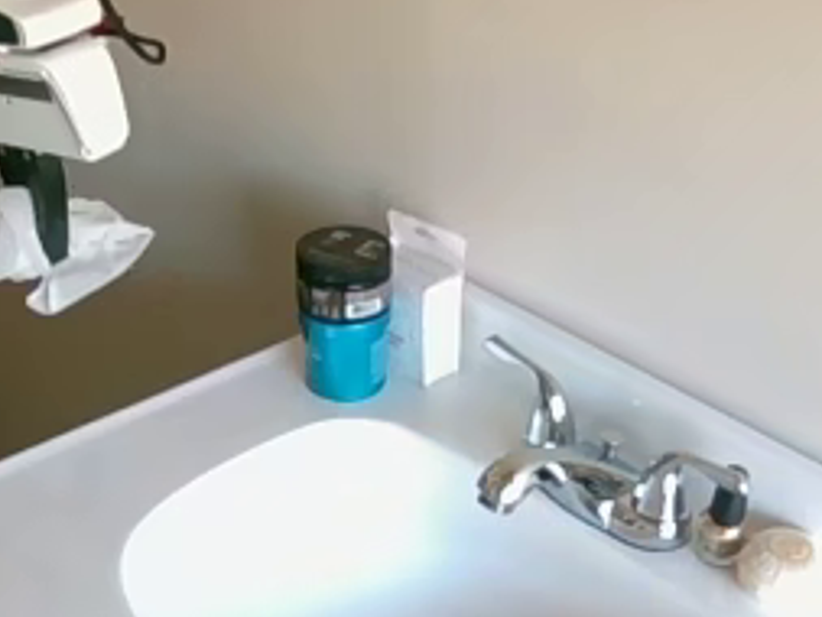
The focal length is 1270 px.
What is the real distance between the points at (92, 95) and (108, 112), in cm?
1.6
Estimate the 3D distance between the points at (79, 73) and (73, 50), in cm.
1.6
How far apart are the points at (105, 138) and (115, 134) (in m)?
0.009
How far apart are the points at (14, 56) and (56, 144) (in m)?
0.063
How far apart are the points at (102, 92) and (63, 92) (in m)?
0.028
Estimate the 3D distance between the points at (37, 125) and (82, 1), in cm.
9.0
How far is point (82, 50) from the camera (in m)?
0.832
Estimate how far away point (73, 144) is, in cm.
85.1
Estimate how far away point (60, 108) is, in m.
0.840
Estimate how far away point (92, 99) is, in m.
0.836
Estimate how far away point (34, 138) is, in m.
0.874
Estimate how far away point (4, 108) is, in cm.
87.8
